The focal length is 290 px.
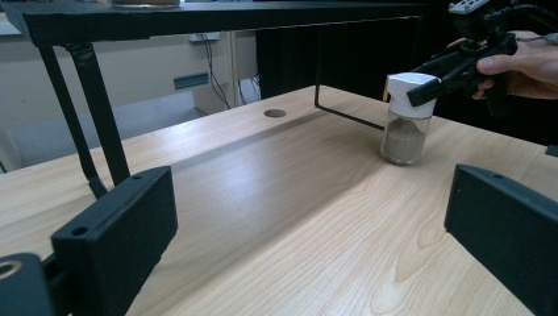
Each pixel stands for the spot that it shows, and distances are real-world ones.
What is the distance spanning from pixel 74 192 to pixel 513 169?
73.6 cm

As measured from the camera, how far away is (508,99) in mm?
445

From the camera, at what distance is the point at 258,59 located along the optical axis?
1.736 metres

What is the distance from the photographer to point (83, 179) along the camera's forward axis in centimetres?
46.5

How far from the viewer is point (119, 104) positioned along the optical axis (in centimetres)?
157.6

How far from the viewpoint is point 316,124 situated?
2.248 feet

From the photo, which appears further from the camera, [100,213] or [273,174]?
[273,174]

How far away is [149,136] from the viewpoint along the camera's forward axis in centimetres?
63.6

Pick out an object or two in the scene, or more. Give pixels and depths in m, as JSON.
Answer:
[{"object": "jar", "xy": [404, 121], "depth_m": 0.497}]

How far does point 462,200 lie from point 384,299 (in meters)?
0.225

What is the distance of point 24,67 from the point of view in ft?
4.092

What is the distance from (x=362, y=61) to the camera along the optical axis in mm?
1195

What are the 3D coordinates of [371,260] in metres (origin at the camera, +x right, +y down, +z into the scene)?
(0.108, 0.118, 0.332)

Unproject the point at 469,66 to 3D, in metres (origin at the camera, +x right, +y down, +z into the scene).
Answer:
(0.277, -0.134, 0.413)

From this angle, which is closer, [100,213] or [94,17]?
[100,213]

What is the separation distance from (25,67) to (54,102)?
17.6cm

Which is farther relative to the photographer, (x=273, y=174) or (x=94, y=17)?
(x=273, y=174)

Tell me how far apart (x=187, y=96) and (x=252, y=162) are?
244.4cm
